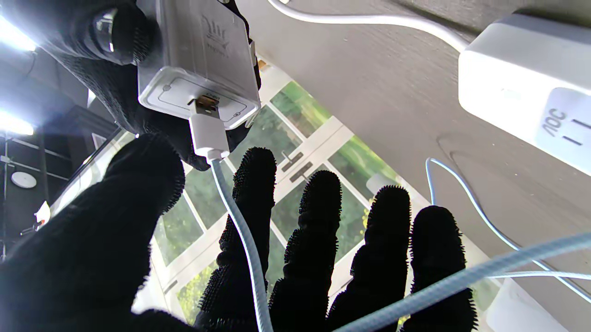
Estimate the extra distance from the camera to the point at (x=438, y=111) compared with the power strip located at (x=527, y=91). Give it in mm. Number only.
127
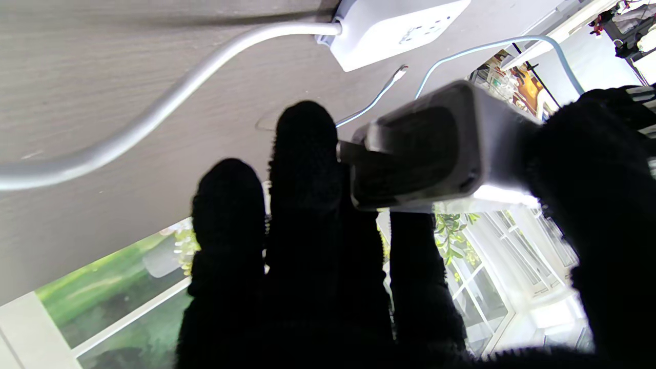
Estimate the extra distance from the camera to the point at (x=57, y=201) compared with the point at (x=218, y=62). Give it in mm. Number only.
55
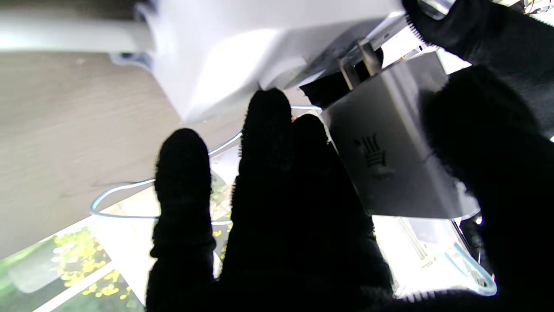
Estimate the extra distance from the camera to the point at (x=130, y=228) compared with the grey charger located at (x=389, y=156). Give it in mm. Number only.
317
